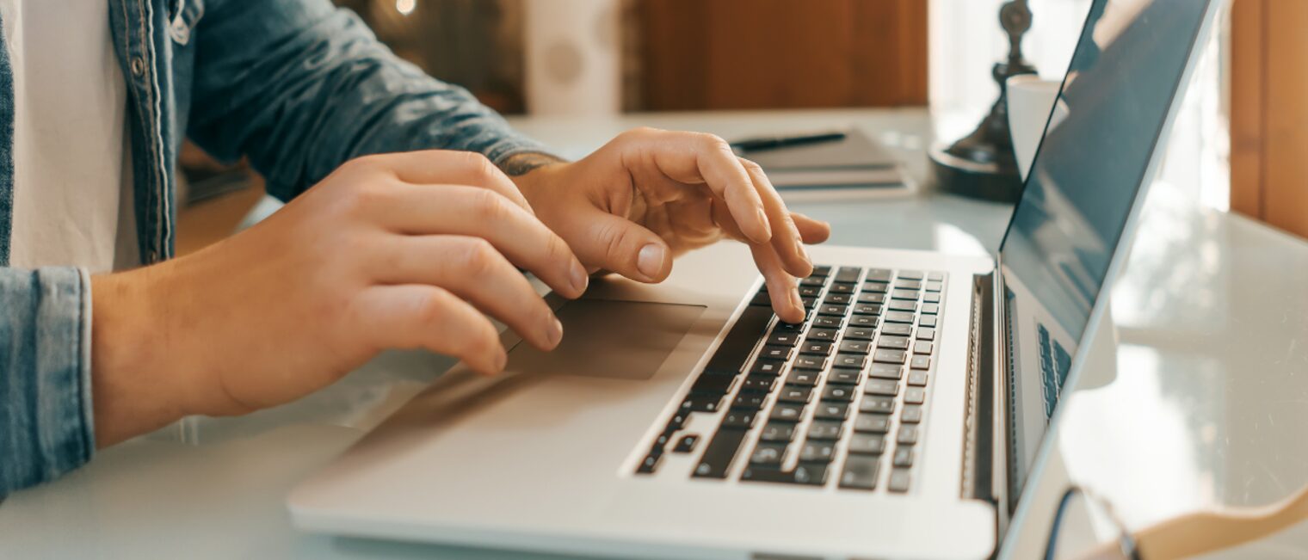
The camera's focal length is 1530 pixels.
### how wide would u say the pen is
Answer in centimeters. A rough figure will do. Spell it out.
one centimetre

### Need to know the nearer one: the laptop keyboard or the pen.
the laptop keyboard

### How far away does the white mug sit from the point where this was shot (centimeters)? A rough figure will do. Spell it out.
one hundred twenty-one centimetres

